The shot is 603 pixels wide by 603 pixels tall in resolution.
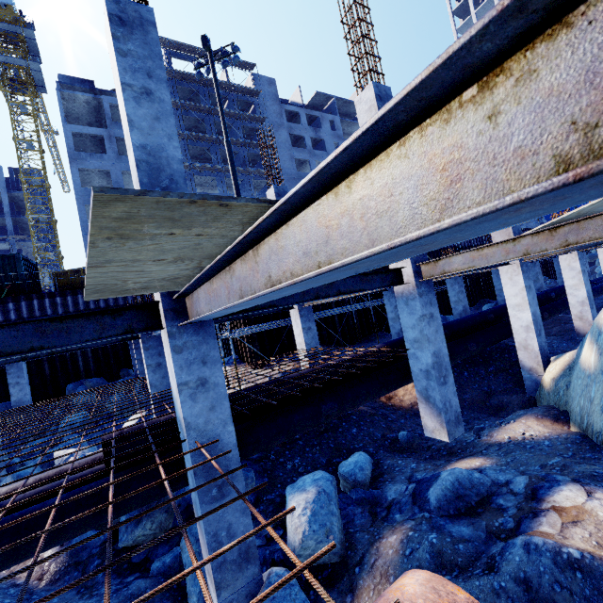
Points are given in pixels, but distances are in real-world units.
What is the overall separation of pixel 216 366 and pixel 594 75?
13.6 ft

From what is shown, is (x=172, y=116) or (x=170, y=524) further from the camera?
(x=170, y=524)

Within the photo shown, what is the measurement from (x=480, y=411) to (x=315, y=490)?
7384mm

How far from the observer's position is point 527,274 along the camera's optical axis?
9312 millimetres

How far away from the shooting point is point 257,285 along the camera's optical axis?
2.04 m

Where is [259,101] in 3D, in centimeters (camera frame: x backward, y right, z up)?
(-4503, -626, 2990)

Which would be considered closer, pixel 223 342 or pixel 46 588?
pixel 46 588

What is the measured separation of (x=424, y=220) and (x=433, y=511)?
5.59 meters

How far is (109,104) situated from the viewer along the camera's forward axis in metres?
34.6

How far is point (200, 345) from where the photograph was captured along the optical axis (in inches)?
159

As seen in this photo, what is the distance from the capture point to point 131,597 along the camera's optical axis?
466 centimetres

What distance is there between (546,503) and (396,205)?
5355mm

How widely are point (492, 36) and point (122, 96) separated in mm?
4888

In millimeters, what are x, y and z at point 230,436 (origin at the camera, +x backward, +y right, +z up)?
(-4078, -962, -1829)

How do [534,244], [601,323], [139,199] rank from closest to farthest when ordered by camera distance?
[139,199]
[534,244]
[601,323]

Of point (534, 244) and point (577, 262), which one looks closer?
point (534, 244)

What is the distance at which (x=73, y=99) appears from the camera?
110 feet

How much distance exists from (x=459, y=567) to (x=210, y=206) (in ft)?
16.7

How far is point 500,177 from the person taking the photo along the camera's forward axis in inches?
29.4

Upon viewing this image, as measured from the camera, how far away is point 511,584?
3236 mm

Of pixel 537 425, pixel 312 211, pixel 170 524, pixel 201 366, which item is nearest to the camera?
pixel 312 211

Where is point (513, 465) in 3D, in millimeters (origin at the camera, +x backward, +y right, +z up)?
(-5578, 3913, -3042)

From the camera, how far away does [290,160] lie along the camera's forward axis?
46.6 metres
